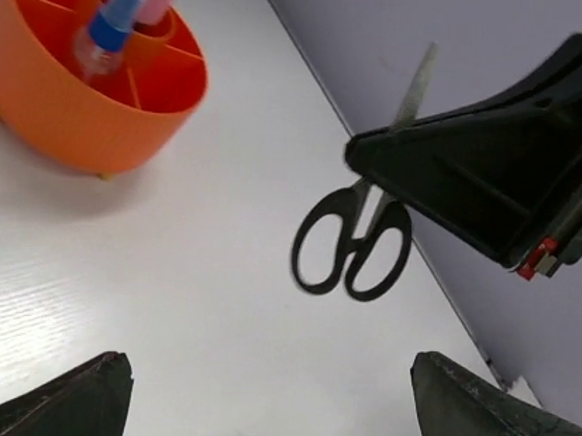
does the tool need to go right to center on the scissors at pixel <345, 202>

yes

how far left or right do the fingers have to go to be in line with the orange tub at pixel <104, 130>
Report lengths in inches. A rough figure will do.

left: 5 in

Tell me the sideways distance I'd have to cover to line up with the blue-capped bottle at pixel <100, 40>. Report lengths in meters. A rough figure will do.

left: 0.11 m

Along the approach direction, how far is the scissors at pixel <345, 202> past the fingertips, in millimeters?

99 mm

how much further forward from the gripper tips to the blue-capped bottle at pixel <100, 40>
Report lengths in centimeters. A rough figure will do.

25 cm

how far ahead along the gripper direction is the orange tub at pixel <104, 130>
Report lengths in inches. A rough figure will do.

10 in

